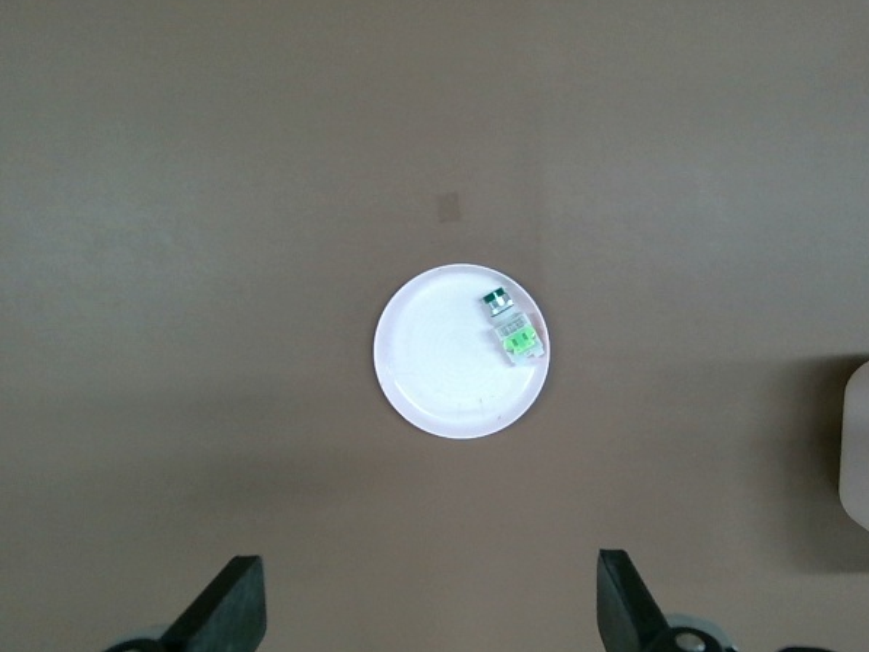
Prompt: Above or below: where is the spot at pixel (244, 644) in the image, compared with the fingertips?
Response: below

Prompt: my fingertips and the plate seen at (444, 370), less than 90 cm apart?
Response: yes

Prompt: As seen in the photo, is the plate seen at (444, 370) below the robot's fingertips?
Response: no

